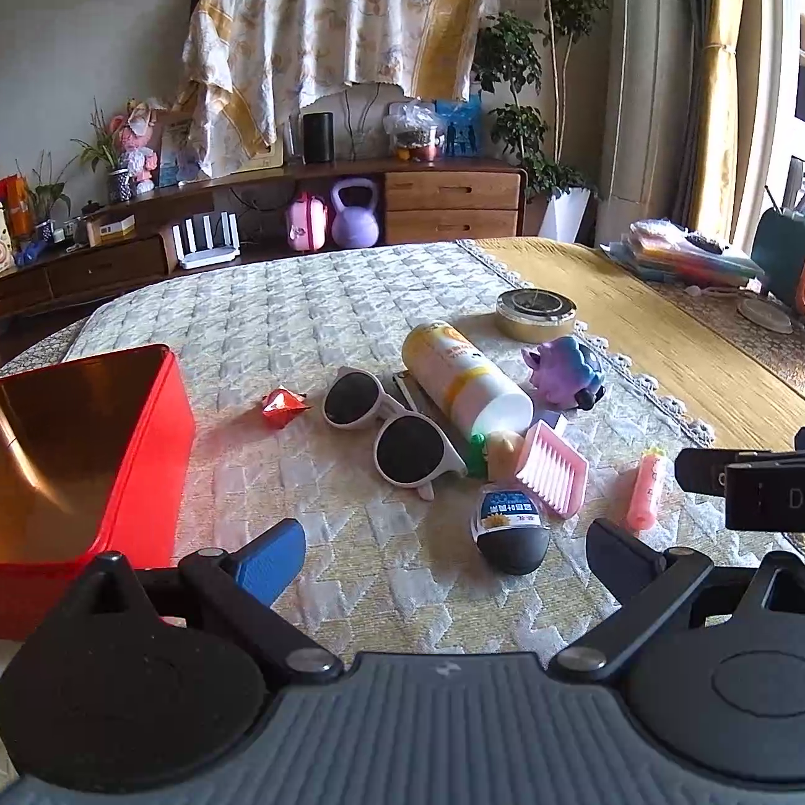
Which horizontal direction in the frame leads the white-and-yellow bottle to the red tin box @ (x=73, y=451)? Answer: left
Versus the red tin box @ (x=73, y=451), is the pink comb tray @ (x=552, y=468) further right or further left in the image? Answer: right
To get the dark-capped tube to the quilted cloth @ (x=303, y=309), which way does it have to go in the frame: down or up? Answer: up
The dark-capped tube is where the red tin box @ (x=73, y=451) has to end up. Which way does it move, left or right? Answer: right
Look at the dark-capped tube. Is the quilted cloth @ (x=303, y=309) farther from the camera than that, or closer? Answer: farther
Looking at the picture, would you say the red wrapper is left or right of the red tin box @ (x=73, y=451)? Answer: right
